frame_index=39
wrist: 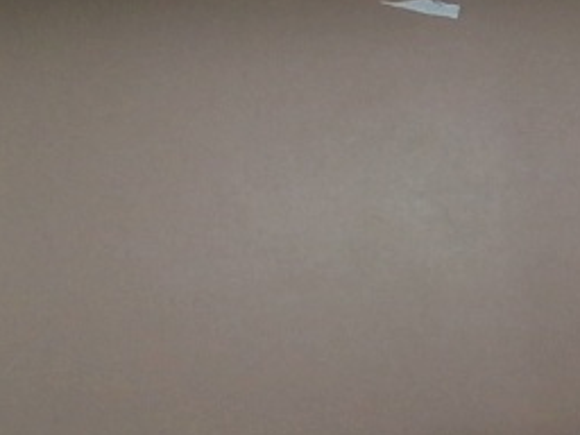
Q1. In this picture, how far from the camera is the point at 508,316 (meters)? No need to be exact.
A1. Approximately 0.58 metres.

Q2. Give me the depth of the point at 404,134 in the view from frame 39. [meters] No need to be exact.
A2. Approximately 0.60 metres.

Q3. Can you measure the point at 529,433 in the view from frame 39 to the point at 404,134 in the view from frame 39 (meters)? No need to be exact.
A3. Approximately 0.22 metres.

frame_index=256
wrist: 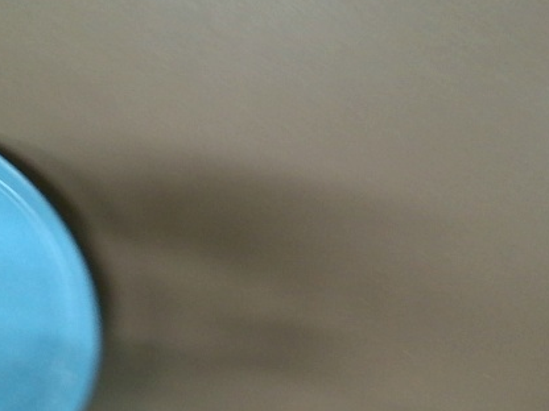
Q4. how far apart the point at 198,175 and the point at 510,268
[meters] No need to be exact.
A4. Approximately 0.16 metres.

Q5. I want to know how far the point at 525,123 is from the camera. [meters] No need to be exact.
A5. Approximately 0.25 metres.

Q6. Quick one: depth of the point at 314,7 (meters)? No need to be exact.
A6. Approximately 0.23 metres.

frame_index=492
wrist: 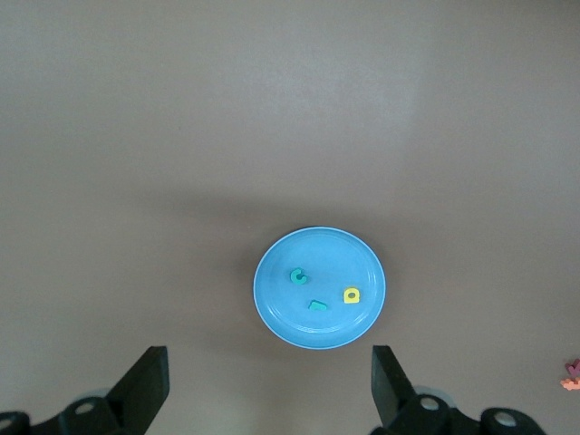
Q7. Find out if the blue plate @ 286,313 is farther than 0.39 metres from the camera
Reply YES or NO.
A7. YES.

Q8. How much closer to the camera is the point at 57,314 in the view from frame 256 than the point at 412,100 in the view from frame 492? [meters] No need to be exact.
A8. 0.24 metres.

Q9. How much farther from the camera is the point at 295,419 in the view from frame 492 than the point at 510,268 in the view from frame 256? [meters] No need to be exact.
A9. 0.34 metres.

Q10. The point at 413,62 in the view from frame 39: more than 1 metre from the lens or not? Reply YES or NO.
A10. NO.

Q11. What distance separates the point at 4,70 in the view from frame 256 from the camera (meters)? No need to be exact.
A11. Approximately 0.22 metres.

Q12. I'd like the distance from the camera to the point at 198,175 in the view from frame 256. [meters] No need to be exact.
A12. Approximately 0.24 metres.

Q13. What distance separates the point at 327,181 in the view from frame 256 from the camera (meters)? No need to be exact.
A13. Approximately 0.24 metres.

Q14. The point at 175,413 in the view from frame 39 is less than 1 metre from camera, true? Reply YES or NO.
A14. YES.

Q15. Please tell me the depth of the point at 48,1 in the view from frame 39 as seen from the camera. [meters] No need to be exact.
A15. Approximately 0.64 metres.

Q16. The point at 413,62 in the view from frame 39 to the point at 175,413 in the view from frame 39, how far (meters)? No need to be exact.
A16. Approximately 0.29 metres.

